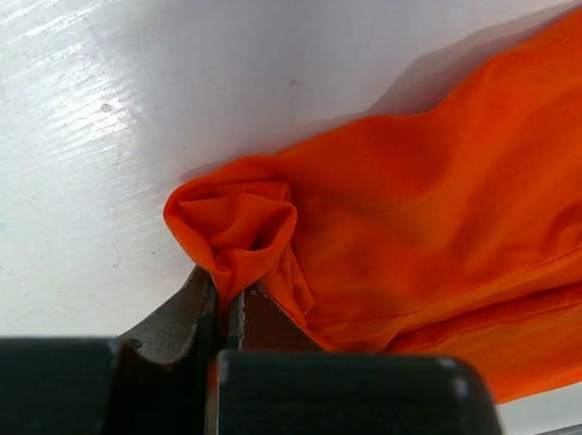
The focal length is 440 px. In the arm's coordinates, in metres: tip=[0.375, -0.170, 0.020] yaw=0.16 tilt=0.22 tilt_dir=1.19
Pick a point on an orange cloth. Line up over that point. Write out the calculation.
Orange cloth: at (444, 231)
Going straight down, the gripper lands at: (230, 244)
Gap right in the picture ≈ 0.075 m
Gap up in the picture ≈ 0.006 m
Picture right, in the arm's axes = (cos(yaw), sin(yaw)) = (cos(0.16), sin(0.16)) = (0.987, 0.159)
Picture up, in the arm's axes = (-sin(yaw), cos(yaw)) = (-0.159, 0.987)
Move = gap right * picture right + gap up * picture up = 0.075 * (0.987, 0.159) + 0.006 * (-0.159, 0.987) = (0.073, 0.018) m
New position = tip + move = (0.375, -0.170) + (0.073, 0.018) = (0.448, -0.152) m
Length of the move = sqrt(0.073^2 + 0.018^2) = 0.075 m
Already lined up (within 0.02 m)? 0.075 >= 0.02, so no
